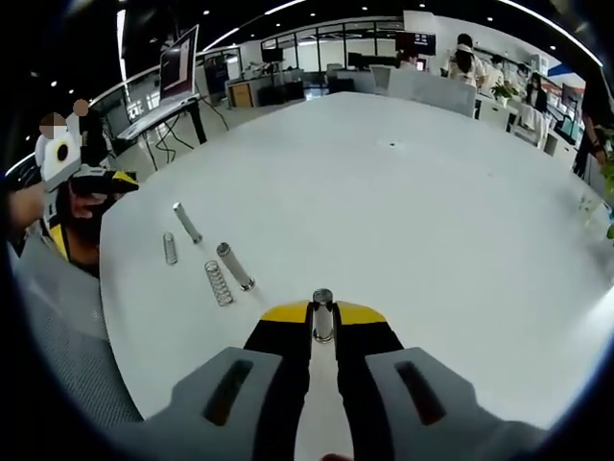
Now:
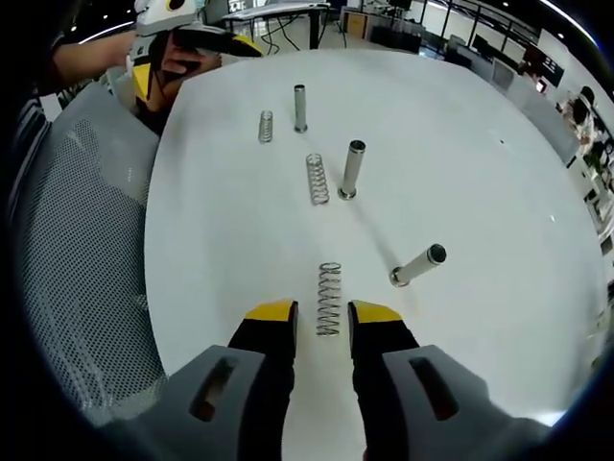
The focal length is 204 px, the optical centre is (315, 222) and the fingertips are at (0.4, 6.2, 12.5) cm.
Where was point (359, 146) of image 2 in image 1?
[225, 249]
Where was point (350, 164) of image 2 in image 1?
[228, 264]
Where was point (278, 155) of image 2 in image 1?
[185, 271]
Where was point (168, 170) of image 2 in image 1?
[114, 316]
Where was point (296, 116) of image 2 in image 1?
[188, 231]
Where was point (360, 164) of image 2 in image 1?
[237, 260]
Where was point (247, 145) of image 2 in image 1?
[159, 271]
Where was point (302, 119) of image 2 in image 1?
[193, 232]
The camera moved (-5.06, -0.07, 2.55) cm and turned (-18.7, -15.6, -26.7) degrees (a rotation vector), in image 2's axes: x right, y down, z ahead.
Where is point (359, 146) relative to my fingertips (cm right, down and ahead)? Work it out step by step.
Same point in image 1: (225, 249)
Lens distortion: too large to triangulate
Depth by eye ≈ 13.2 cm
Right of the camera ≈ 3.0 cm
Down from the camera ≈ -5.2 cm
From the fingertips = (right, down, depth) - fingertips = (3.0, -5.2, 13.2) - (0.4, 6.2, 12.5) = (2.6, -11.4, 0.7) cm
Between the fingers? no
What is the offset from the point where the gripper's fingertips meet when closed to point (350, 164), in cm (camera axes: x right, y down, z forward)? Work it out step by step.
Same point in image 1: (228, 264)
Lens distortion: too large to triangulate
Depth by eye ≈ 14.5 cm
Right of the camera = (x - centre x) · depth / focal length = (350 - 315) · 14.5 / 204 = 2.5 cm
Down from the camera = (y - centre y) · depth / focal length = (164 - 222) · 14.5 / 204 = -4.1 cm
From the fingertips = (right, down, depth) - fingertips = (2.5, -4.1, 14.5) - (0.4, 6.2, 12.5) = (2.1, -10.3, 2.0) cm
Between the fingers? no
